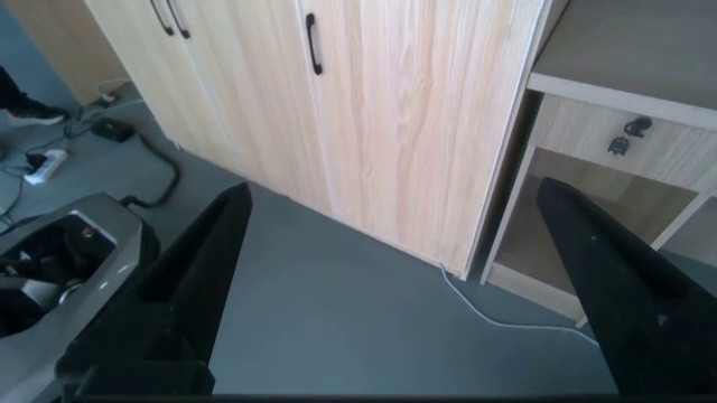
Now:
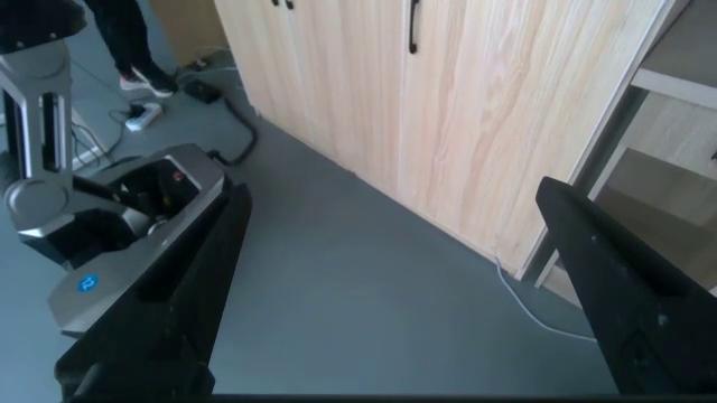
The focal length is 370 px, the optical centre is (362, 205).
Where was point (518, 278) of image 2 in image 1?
[463, 279]
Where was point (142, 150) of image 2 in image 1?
[48, 205]
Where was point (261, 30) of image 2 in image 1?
[161, 62]
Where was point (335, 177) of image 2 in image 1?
[268, 203]
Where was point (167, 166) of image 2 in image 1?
[74, 222]
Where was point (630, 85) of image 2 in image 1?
[526, 89]
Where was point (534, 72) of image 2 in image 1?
[438, 83]
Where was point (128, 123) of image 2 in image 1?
[27, 176]
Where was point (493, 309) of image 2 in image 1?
[443, 315]
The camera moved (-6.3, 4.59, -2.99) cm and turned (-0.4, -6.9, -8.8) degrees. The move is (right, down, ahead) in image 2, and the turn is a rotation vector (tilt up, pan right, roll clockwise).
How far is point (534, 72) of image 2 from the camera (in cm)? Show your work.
Same point in image 1: (438, 83)
Lens distortion: small
Corrected for the turn = (438, 83) rotated by (0.4, 6.9, 8.8) degrees = (505, 93)
Shift in x = 505 - 534 = -29 px
Pixels from centre = 505 - 362 = 143 px
Depth = (focal length * move right - pixels from centre * move ahead) / shift = (370 * (-6.3) - 143 * (-2.99)) / (-29) = (-2331 - (-427.57)) / (-29) = -1903.43 / (-29) = 65.6 cm
